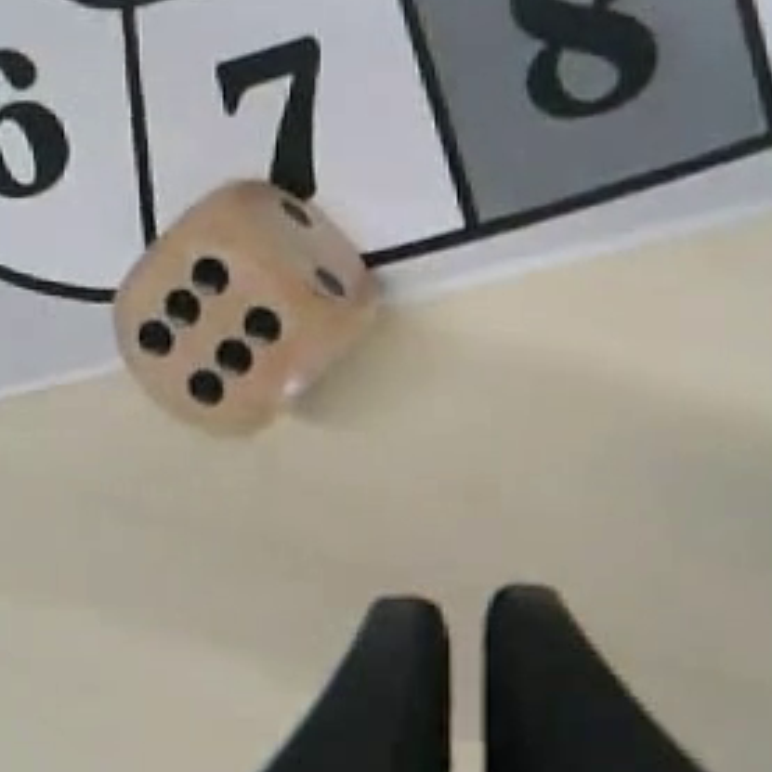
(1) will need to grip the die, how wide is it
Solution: Roughly 3.8cm
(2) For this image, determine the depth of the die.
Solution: Roughly 18.7cm
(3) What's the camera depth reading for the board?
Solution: Roughly 19.6cm
